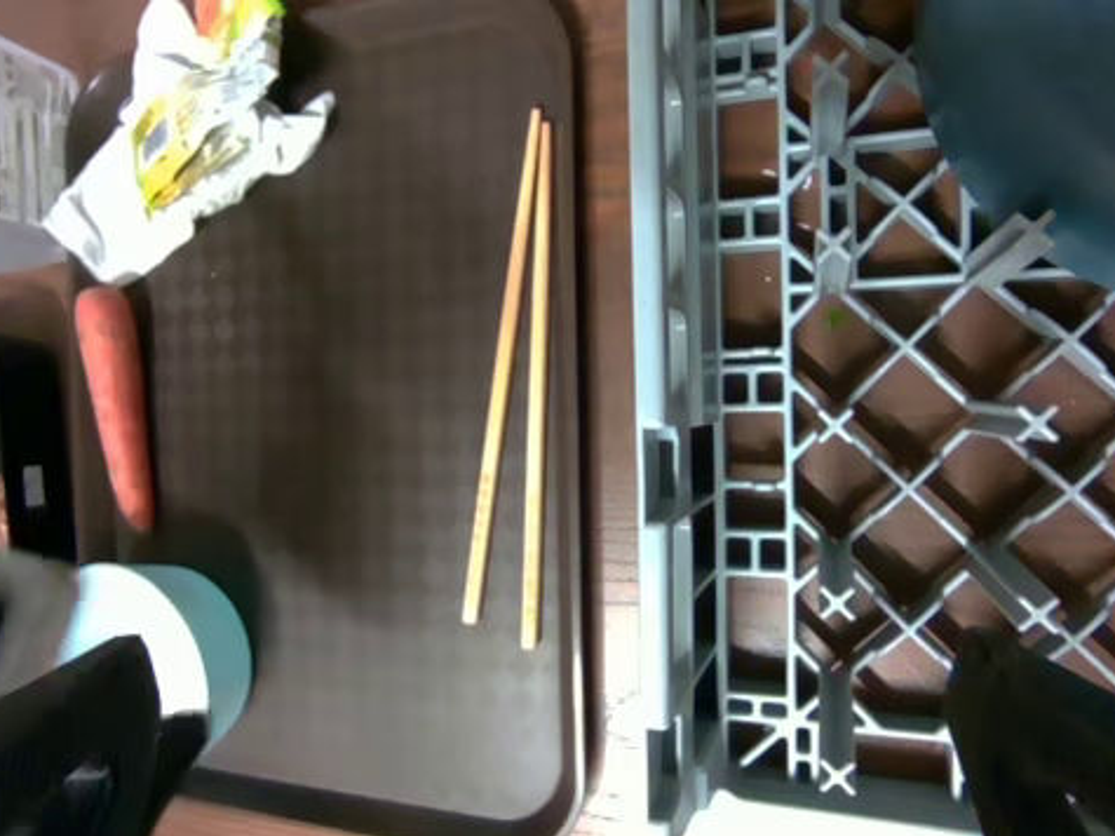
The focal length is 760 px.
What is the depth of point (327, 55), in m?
0.382
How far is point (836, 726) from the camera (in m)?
0.281
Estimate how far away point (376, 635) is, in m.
0.382
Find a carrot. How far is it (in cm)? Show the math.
Location: (106, 318)
Edges: (99, 286), (139, 529)
Span in the image = √((139 − 99)² + (529 − 286)²) = 246 px
Physical span ≈ 13.4 cm
Depth = focal length × physical span / span in the image = 760 × 13.4 / 246 = 41.4 cm
